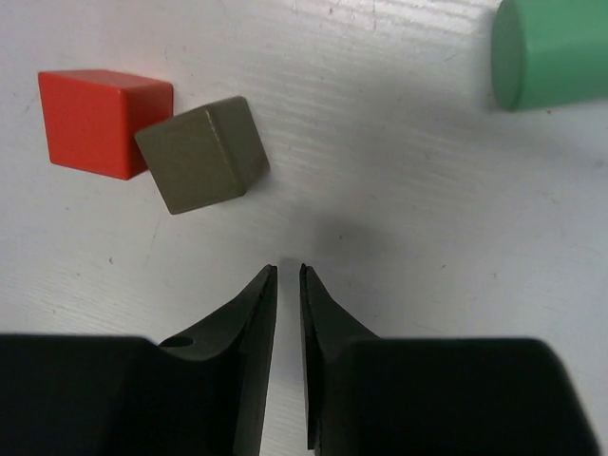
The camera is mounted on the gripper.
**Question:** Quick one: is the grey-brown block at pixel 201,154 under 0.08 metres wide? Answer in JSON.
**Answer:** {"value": true}

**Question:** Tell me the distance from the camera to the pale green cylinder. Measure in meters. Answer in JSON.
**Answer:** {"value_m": 0.086}

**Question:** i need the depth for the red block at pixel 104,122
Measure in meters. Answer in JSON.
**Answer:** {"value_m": 0.114}

